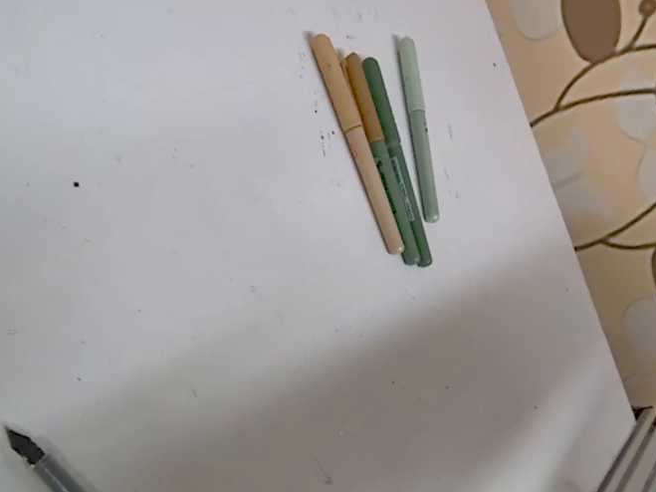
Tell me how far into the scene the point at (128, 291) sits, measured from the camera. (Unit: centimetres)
29.3 cm
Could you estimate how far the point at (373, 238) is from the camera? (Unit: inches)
17.0 in
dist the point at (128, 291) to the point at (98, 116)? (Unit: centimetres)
7.6 cm
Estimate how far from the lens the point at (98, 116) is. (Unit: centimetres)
31.2 cm
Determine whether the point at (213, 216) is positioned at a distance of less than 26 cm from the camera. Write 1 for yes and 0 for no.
0
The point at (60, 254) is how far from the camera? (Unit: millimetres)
276 mm
